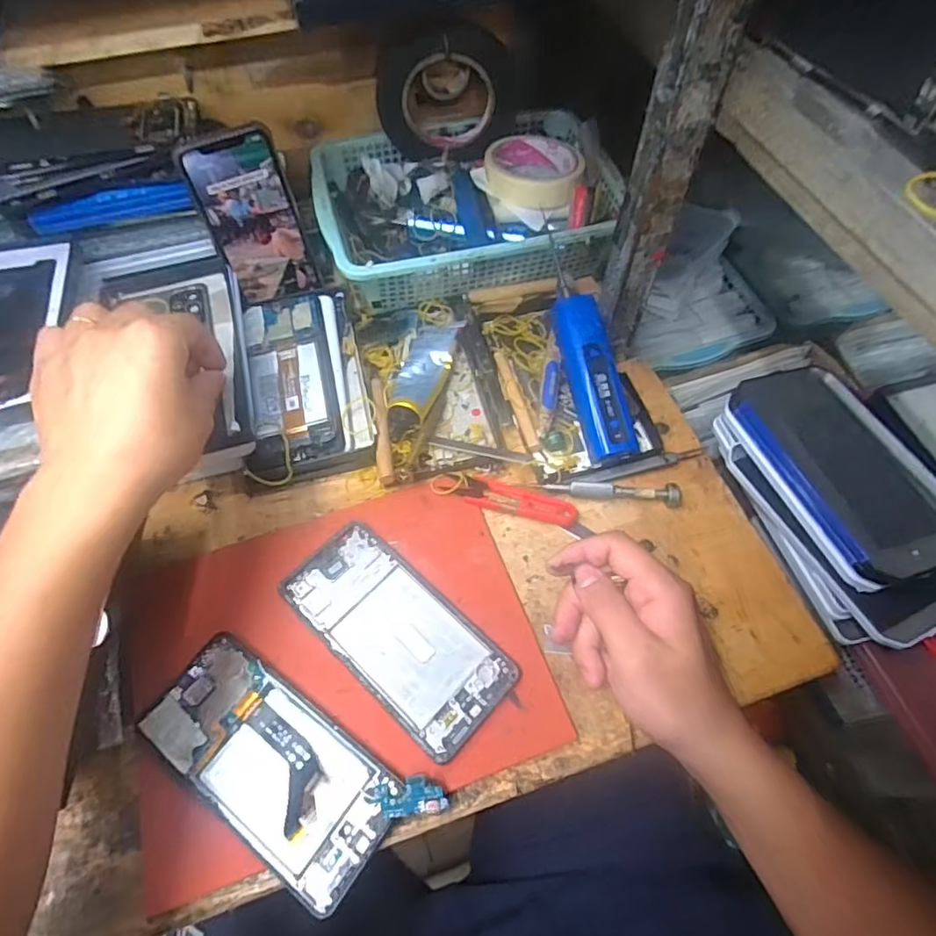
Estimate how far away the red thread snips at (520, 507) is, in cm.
43.6
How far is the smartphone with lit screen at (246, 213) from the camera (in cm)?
48.6
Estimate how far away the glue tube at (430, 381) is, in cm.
48.0
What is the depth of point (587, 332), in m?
0.44
